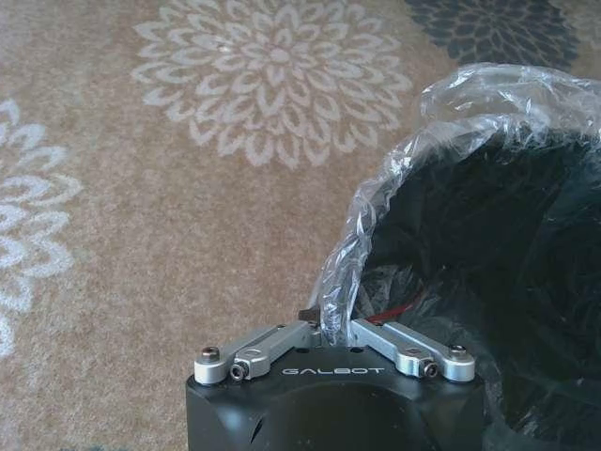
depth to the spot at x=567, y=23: 0.78 m
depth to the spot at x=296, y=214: 0.49 m
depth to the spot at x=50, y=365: 0.37 m
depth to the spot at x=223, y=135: 0.52 m
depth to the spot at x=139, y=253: 0.44 m
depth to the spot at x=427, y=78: 0.65 m
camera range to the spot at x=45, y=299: 0.40 m
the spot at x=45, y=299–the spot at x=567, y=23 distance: 1.06 m
